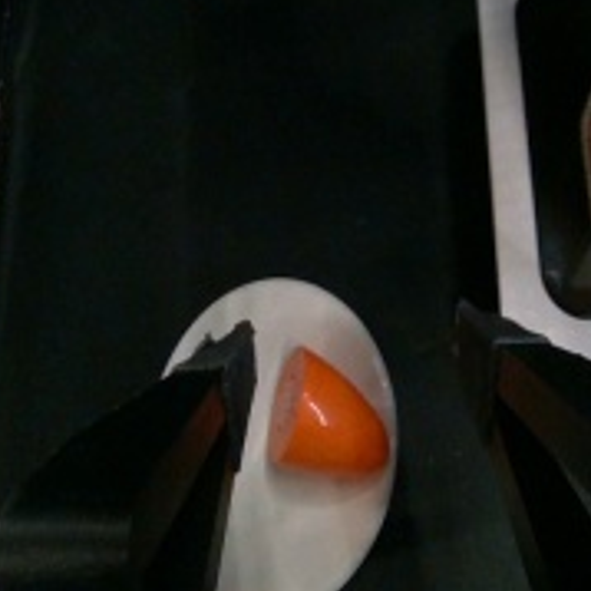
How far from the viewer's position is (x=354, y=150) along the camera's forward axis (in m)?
0.239

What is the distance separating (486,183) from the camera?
0.727 ft

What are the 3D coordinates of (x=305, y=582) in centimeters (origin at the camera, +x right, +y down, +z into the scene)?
(0.4, 7.7, 18.8)

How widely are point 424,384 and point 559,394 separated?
0.114 m

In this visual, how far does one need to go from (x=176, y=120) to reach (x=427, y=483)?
0.578 feet

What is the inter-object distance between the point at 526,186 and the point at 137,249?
0.559 ft

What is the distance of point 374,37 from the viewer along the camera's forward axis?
25.5cm

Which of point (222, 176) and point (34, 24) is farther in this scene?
point (34, 24)

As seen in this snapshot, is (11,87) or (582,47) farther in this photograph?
(11,87)

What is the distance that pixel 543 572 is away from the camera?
10.1 cm

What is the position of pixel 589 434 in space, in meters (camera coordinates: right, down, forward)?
(0.047, 0.017, 0.080)

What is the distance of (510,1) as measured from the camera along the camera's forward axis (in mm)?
206

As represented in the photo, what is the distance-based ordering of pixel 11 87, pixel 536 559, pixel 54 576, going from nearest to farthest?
1. pixel 54 576
2. pixel 536 559
3. pixel 11 87

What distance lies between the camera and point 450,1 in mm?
252

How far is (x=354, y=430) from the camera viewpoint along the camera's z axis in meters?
0.187

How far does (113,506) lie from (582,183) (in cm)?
17.6

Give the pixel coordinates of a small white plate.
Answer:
[252, 533]

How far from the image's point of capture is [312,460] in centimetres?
18.8
